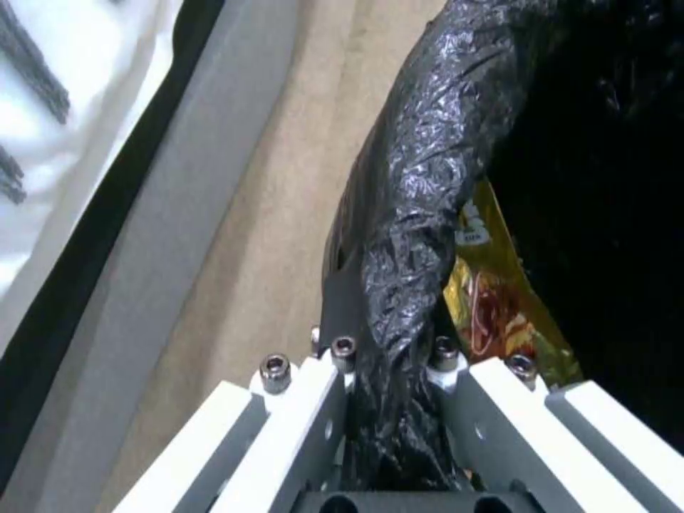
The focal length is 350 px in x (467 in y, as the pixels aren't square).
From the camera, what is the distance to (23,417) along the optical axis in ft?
0.956

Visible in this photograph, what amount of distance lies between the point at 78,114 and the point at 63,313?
144mm

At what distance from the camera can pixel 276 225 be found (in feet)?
2.001

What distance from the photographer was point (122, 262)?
16.41 inches

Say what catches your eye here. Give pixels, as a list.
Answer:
- crinkly black liner (414,214)
- gold-brown snack wrapper (499,307)

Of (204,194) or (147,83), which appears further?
(204,194)

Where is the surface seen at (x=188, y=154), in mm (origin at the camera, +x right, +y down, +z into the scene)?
(-222, -113, 496)

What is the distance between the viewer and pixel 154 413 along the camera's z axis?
502 mm

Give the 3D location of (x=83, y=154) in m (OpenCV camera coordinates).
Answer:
(-0.208, -0.063, 0.277)

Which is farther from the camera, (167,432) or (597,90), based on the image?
(167,432)

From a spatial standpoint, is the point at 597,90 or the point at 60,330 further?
the point at 60,330

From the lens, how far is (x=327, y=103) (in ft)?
2.357

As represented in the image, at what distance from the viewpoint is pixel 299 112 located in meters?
0.719

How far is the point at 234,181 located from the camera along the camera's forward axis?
632 millimetres

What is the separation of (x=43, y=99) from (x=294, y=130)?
485 millimetres

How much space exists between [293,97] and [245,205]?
0.224 meters

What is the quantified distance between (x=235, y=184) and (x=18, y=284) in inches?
16.43

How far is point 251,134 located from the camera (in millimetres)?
659
